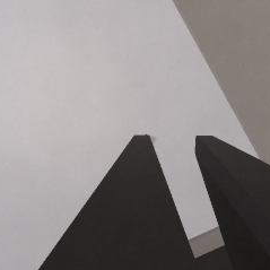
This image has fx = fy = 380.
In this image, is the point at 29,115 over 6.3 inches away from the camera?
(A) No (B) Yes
B
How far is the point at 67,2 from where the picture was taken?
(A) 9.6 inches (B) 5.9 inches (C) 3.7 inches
A
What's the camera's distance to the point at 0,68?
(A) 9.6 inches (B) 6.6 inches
A
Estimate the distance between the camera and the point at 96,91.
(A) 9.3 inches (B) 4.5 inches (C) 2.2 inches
A
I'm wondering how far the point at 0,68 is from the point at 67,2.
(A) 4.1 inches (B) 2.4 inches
B
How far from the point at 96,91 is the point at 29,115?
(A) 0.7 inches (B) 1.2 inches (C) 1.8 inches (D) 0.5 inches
C
